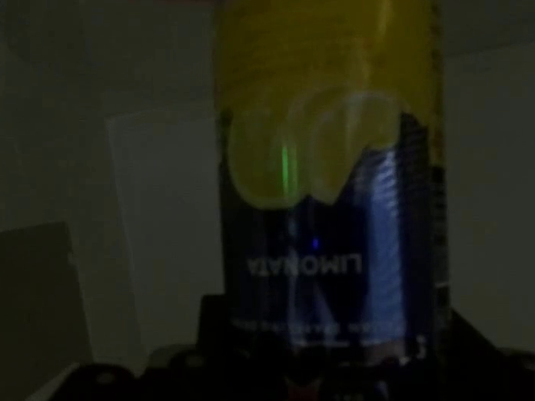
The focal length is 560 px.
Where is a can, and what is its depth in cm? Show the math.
Location: (328, 84)
Edges: (222, 221), (445, 214)
Span in pixels = √((445 - 222)² + (221 - 214)²) = 223 px
Real span ≈ 5.4 cm
Depth = focal length · real span / span in pixels = 560 · 5.4 / 223 = 13.6 cm
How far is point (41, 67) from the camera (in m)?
0.272
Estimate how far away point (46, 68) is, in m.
0.277
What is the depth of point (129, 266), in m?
0.457
